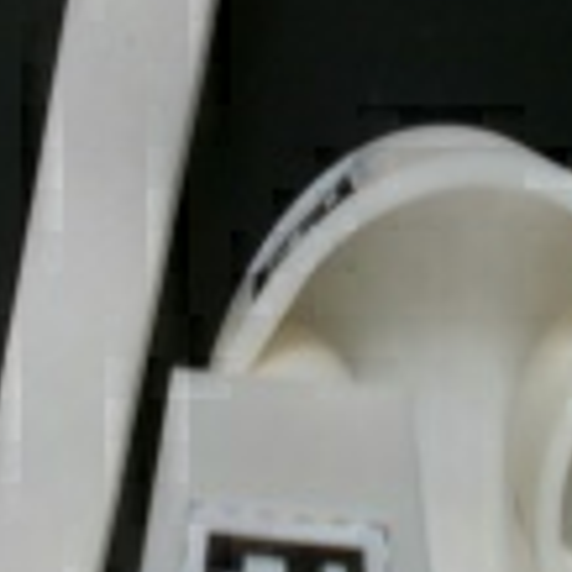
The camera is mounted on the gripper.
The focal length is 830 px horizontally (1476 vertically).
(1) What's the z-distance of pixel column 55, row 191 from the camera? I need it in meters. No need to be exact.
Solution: 0.13 meters
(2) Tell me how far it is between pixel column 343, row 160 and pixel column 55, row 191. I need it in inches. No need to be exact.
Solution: 2 inches
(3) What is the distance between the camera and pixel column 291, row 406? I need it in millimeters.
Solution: 121 millimeters
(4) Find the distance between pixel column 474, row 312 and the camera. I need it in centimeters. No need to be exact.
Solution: 15 centimeters
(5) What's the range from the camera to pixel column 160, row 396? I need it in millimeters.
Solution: 161 millimeters
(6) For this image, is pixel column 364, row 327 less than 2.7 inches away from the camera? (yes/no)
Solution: no
